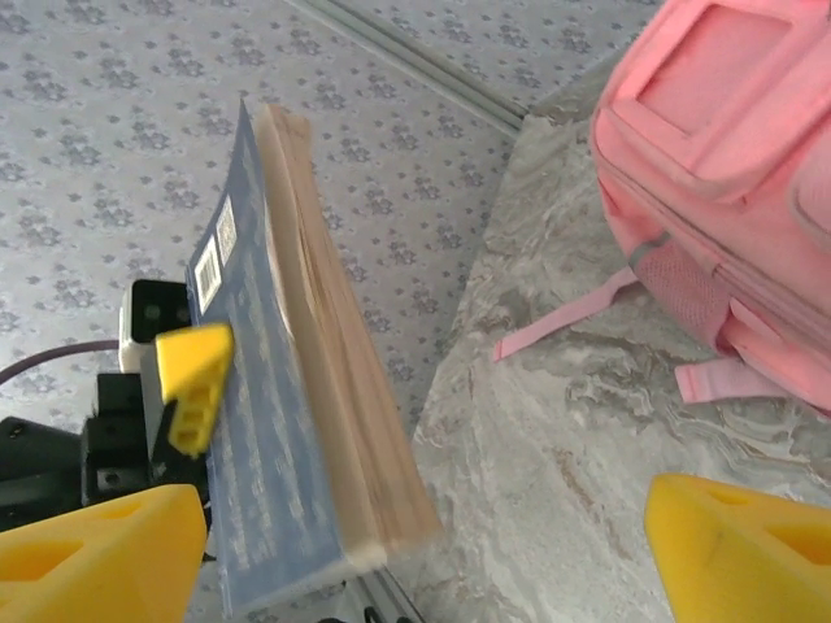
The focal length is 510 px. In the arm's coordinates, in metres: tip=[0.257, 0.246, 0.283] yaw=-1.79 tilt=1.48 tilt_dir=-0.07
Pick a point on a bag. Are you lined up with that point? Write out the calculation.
Bag: pixel (710, 122)
Where the gripper would land if lowered straight down: right of the picture
Offset right in the picture ≈ 0.090 m (measured in the arm's xy plane; from this camera angle, the point appears left of the landing spot)
Offset up in the picture ≈ 0.235 m
Picture right, in the arm's axes = (cos(yaw), sin(yaw)) = (cos(-1.79), sin(-1.79)) = (-0.217, -0.976)
Picture up, in the arm's axes = (-sin(yaw), cos(yaw)) = (0.976, -0.217)
Move = offset right × picture right + offset up × picture up = 0.090 × (-0.217, -0.976) + 0.235 × (0.976, -0.217) = (0.210, -0.139) m
Goal = tip + move = (0.257, 0.246) + (0.210, -0.139) = (0.467, 0.107) m
Length of the move = √(0.210² + (-0.139)²) = 0.252 m
Lined up (within 0.02 m)? 0.252 ≥ 0.02, so no
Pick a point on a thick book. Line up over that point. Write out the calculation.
Thick book: pixel (318, 492)
Where the gripper would land if lowered straight down: right of the picture
Offset right in the picture ≈ -0.059 m
Offset up in the picture ≈ 0.038 m
Picture right, in the arm's axes = (cos(yaw), sin(yaw)) = (cos(-1.79), sin(-1.79)) = (-0.217, -0.976)
Picture up, in the arm's axes = (-sin(yaw), cos(yaw)) = (0.976, -0.217)
Move = offset right × picture right + offset up × picture up = -0.059 × (-0.217, -0.976) + 0.038 × (0.976, -0.217) = (0.050, 0.049) m
Goal = tip + move = (0.257, 0.246) + (0.050, 0.049) = (0.307, 0.295) m
Length of the move = √(0.050² + 0.049²) = 0.070 m
Lined up to begin with (within 0.02 m)? 0.070 ≥ 0.02, so no
